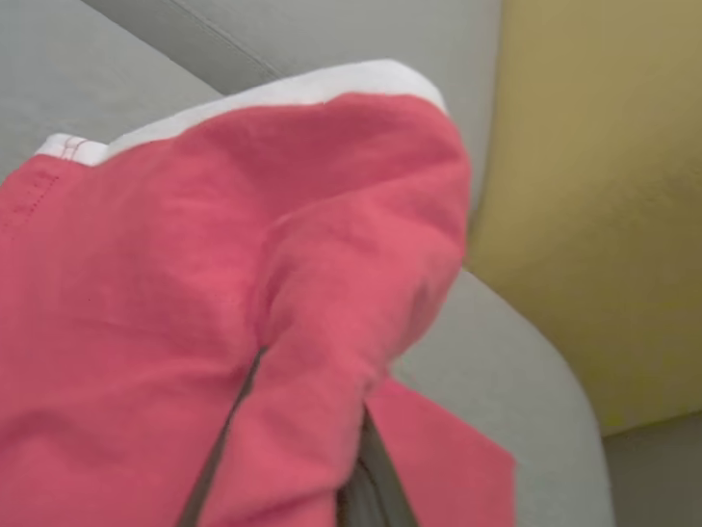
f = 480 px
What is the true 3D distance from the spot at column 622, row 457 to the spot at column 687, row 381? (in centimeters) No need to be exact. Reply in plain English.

Close to 14 centimetres.

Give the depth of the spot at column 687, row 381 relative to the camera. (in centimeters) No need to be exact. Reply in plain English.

Maybe 50 centimetres.

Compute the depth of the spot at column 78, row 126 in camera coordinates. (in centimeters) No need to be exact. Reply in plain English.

Its depth is about 25 centimetres.

